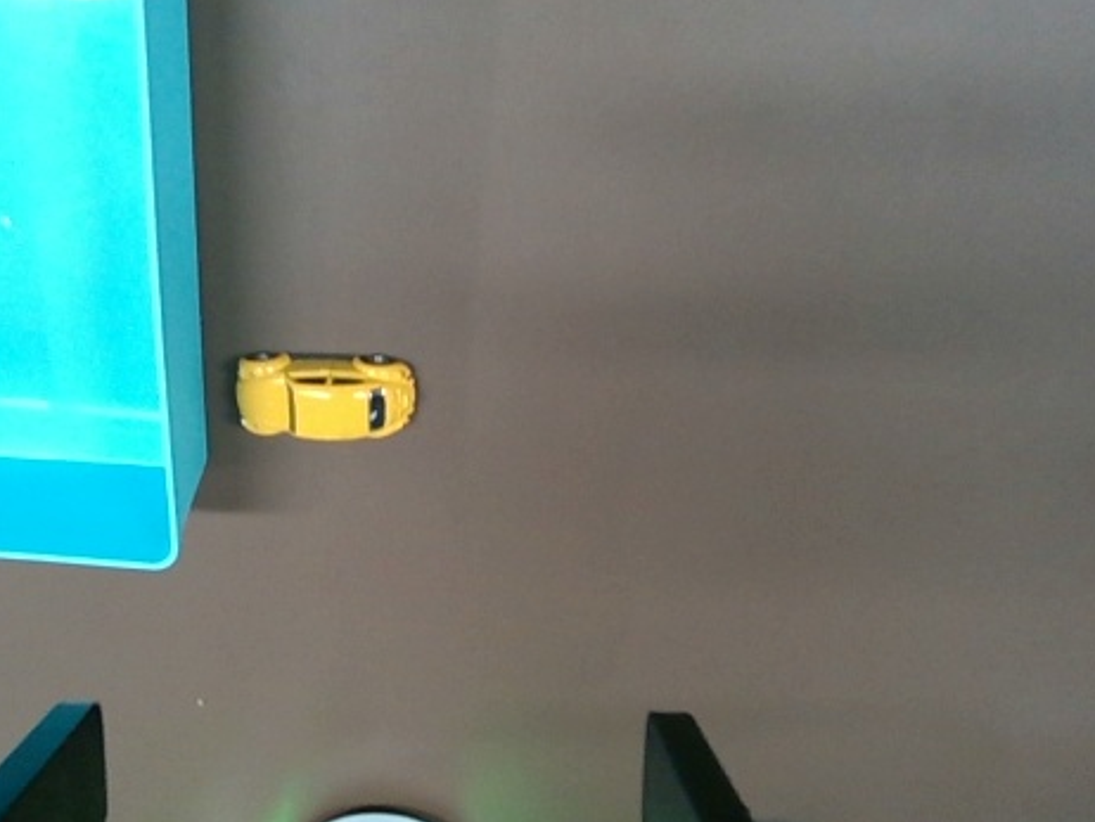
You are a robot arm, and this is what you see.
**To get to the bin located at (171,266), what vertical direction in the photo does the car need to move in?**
up

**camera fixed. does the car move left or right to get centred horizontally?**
right

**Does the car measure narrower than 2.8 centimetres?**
no

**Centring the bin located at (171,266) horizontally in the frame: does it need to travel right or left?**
right

